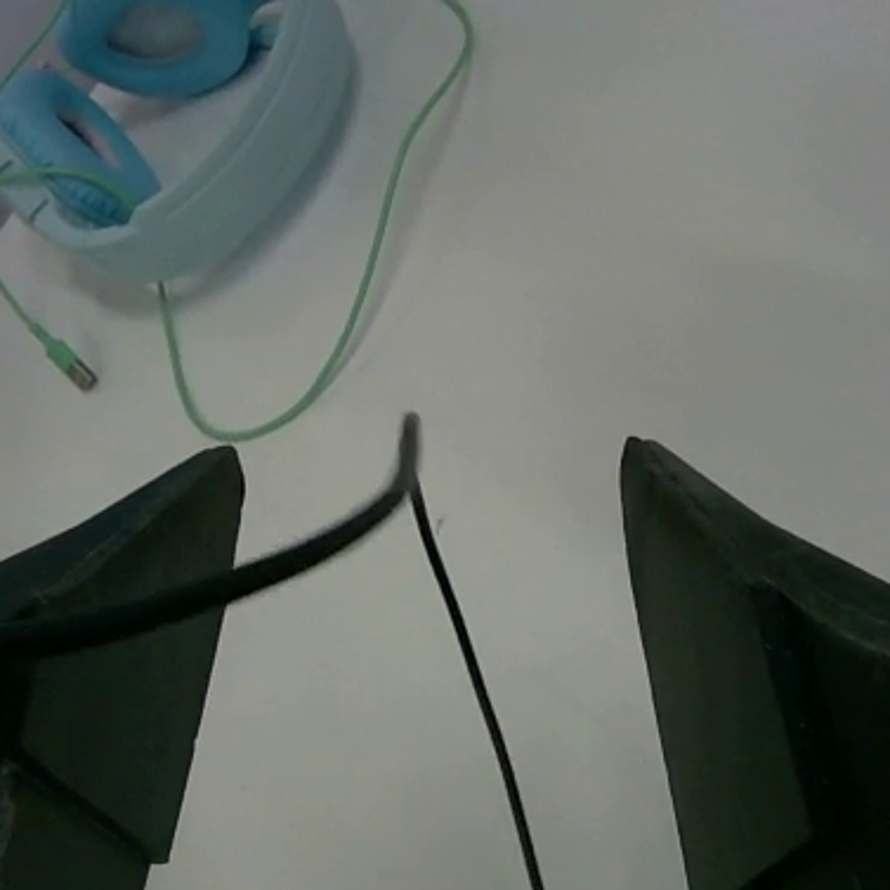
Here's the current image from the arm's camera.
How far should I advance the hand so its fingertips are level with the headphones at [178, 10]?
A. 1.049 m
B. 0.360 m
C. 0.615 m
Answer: B
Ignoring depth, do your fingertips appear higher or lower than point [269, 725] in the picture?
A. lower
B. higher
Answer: B
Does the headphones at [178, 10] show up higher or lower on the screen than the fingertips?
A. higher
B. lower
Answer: A
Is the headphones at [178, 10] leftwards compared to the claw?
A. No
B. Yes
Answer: B
